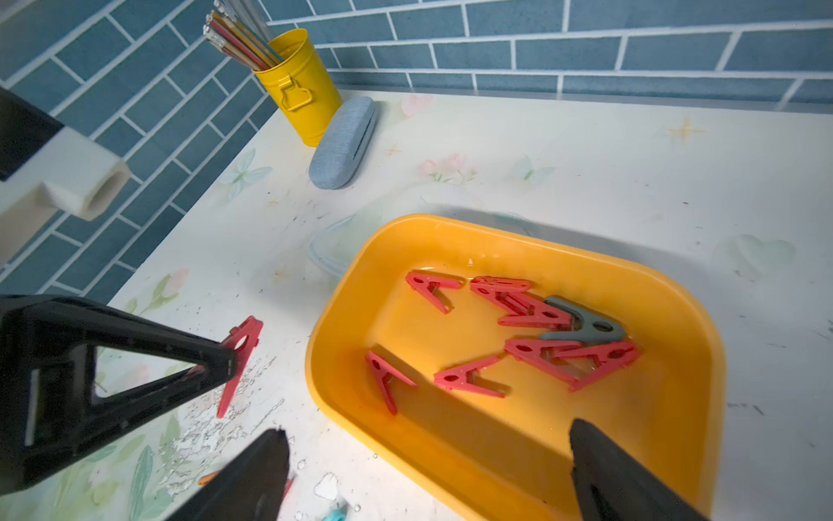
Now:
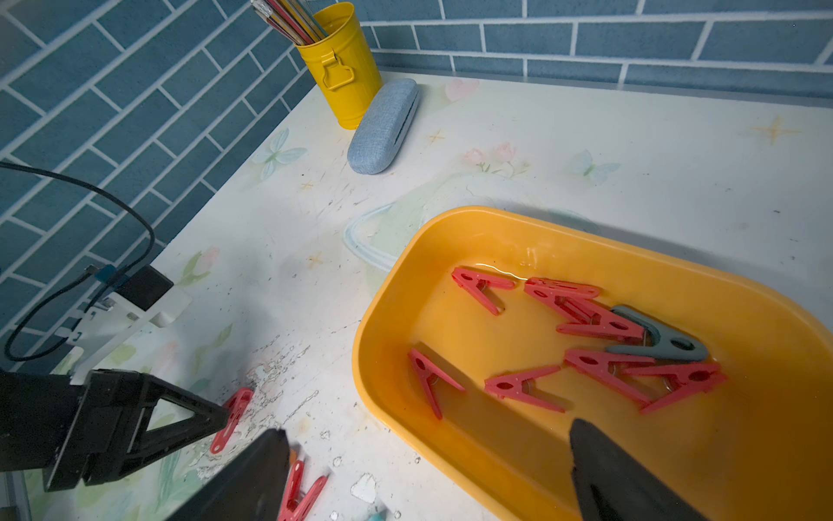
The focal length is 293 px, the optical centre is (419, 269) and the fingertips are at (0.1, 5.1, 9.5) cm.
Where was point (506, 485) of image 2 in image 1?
[452, 470]
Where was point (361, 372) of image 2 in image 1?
[313, 376]
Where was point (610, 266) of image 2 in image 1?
[540, 262]
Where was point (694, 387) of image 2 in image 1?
[612, 363]
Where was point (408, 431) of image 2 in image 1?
[360, 429]
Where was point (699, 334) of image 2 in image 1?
[616, 316]
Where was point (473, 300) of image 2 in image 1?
[425, 301]
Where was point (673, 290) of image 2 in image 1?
[594, 280]
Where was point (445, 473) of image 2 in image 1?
[395, 466]
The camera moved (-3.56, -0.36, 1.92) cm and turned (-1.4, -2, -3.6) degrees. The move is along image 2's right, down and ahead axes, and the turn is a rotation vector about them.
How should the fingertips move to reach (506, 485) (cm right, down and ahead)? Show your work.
Same point in image 1: (452, 470)
Lens distortion: small
With the camera's turn undone = (452, 470) rotated by (1.4, 2, 3.6) degrees = (449, 462)
Shift in x = 449 - 506 = -57 px
Pixels from centre = 449 - 419 = 30 px
Depth = (focal length * move right - pixels from centre * move ahead) / shift = (293 * (-3.56) - 30 * 1.92) / (-57) = (-1043.08 - 57.6) / (-57) = -1100.68 / (-57) = 19.3 cm
Right of the camera: about 5.7 cm
Down from the camera: about 13.2 cm
Offset = (right, down, depth) - fingertips = (5.7, 13.2, 19.3) - (0.1, 5.1, 9.5) = (5.6, 8.1, 9.8) cm
Between the fingers? no
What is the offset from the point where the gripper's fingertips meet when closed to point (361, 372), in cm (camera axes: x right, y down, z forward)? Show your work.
Same point in image 1: (313, 376)
Lens distortion: small
With the camera's turn undone = (313, 376) rotated by (1.4, 2, 3.6) degrees = (319, 360)
Shift in x = 319 - 361 = -42 px
Pixels from centre = 319 - 419 = -100 px
Depth = (focal length * move right - pixels from centre * move ahead) / shift = (293 * (-3.56) - (-100) * 1.92) / (-42) = (-1043.08 - (-192)) / (-42) = -851.08 / (-42) = 20.3 cm
Right of the camera: about -4.1 cm
Down from the camera: about 6.6 cm
Offset = (right, down, depth) - fingertips = (-4.1, 6.6, 20.3) - (0.1, 5.1, 9.5) = (-4.2, 1.5, 10.8) cm
Between the fingers? no
